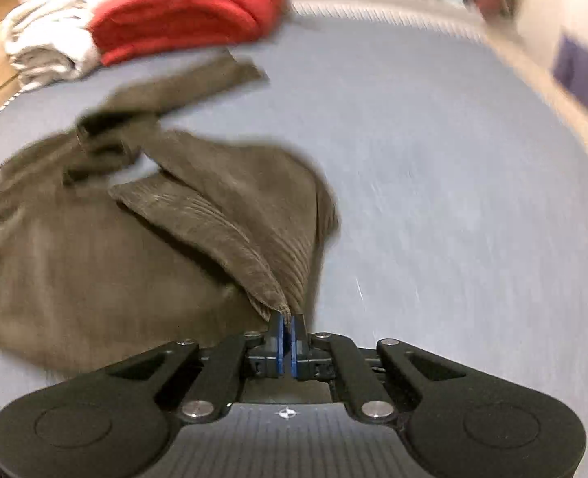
- depth reading for point (221, 223): 23.0 cm
- depth to point (404, 247): 29.3 cm
- true distance point (203, 235) to point (221, 223): 1.7 cm
